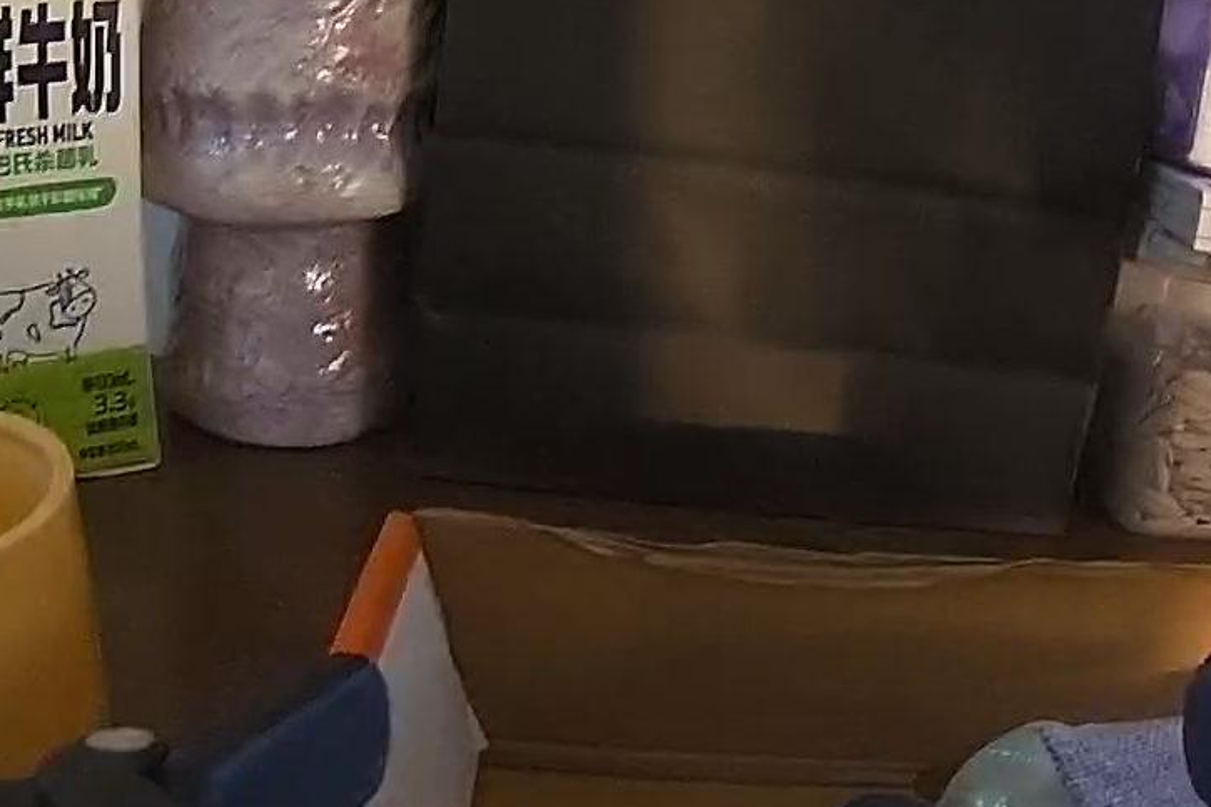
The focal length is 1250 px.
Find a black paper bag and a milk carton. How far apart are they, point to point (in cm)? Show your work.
Black paper bag: at (797, 45), depth: about 43.1 cm
Milk carton: at (44, 146), depth: about 36.5 cm
Offset in the image plane: about 25.8 cm
Depth offset = 43.1 - 36.5 = 6.6 cm
Total distance = sqrt(offset in the image plane^2 + depth offset^2) = sqrt(25.8^2 + 6.6^2) = 26.6 cm
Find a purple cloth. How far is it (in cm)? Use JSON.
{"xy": [1148, 794], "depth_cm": 22.4}
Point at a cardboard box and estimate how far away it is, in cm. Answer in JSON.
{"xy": [964, 578], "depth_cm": 29.7}
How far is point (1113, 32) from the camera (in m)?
0.423
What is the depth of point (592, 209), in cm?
44.4
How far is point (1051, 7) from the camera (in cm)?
42.3
